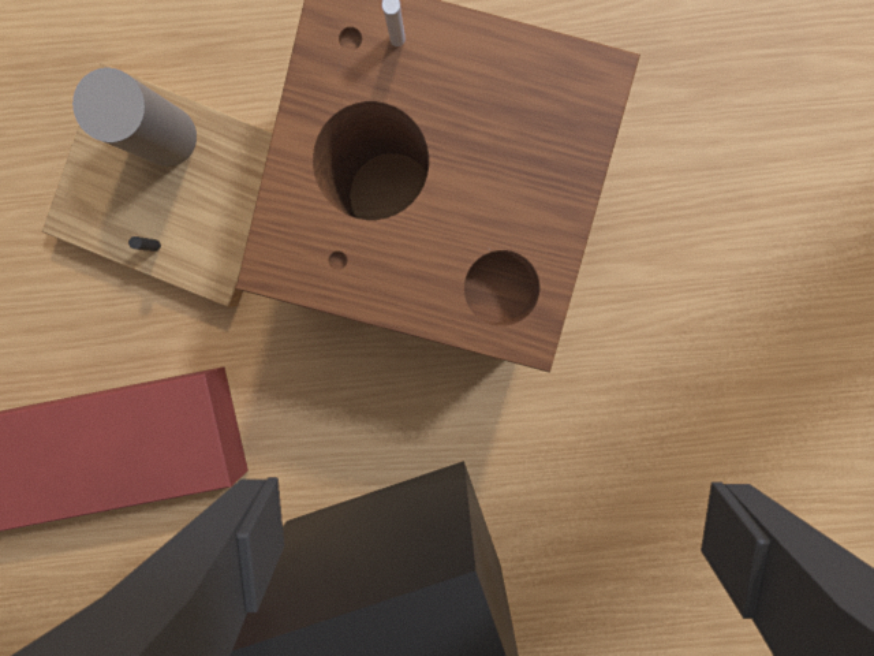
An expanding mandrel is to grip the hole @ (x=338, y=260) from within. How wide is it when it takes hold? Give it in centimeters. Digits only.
0.6
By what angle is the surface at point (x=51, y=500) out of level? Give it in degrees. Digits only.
0
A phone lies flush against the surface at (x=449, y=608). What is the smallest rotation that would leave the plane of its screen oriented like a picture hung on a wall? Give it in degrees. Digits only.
90
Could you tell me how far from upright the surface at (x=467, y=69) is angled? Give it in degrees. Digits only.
90
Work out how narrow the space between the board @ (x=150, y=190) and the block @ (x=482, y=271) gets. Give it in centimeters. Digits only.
1.3
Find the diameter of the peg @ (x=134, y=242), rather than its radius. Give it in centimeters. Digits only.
0.5
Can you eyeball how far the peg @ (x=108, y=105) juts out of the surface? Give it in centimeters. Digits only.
4.3
